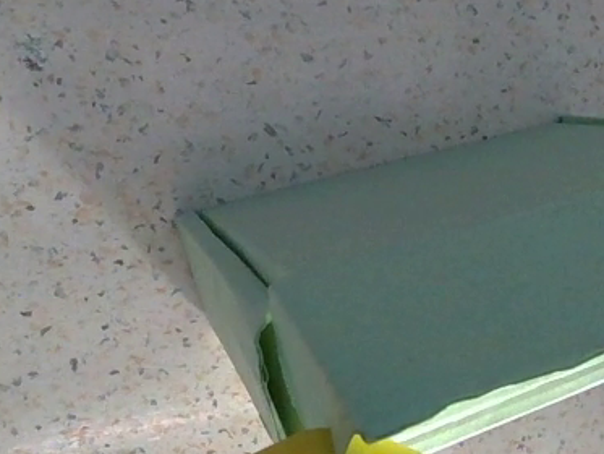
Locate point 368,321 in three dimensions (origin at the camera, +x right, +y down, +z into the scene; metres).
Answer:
(0.010, 0.014, 0.096)

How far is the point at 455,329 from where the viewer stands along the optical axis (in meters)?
0.094

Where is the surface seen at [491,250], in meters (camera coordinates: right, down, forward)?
(0.034, 0.004, 0.112)

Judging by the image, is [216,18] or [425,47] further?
[425,47]

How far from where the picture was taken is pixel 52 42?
182mm

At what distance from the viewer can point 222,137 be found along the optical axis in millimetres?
202

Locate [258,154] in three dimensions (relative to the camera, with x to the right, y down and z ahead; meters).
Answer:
(-0.014, -0.023, 0.207)

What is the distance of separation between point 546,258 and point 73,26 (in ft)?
0.476

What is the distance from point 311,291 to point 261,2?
125mm

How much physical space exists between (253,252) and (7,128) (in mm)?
90

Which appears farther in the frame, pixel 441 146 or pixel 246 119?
pixel 441 146

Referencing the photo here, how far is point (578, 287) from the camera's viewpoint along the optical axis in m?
0.105

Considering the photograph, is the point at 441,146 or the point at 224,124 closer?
the point at 224,124

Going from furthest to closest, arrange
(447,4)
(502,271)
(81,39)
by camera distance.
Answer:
(447,4) → (81,39) → (502,271)

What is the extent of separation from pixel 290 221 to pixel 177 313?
0.223 feet

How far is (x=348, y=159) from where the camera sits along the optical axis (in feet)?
0.713

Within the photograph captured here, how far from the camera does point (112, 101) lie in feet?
0.625

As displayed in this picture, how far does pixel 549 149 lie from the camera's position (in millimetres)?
187

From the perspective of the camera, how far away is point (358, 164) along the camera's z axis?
21.9 centimetres

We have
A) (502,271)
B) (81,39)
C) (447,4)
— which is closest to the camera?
(502,271)

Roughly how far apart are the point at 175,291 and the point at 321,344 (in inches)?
4.87

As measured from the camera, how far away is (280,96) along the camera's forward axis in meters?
0.206
